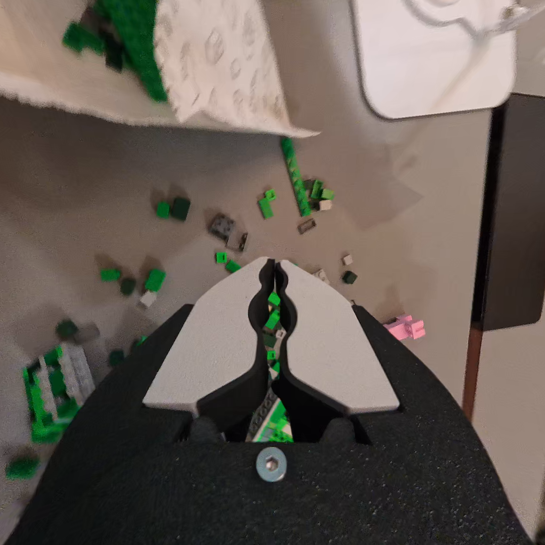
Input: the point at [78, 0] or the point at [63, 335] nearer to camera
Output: The point at [78, 0]
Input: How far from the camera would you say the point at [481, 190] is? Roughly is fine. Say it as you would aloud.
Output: Eleven inches
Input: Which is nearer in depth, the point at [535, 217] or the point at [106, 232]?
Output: The point at [106, 232]
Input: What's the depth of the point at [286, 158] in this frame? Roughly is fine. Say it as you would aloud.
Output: Nine inches
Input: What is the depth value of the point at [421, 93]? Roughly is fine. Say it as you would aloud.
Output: Ten inches
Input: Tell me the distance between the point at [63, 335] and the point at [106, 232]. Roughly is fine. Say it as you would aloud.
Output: Three inches
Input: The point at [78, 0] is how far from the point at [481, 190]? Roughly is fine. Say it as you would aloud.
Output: Fourteen inches
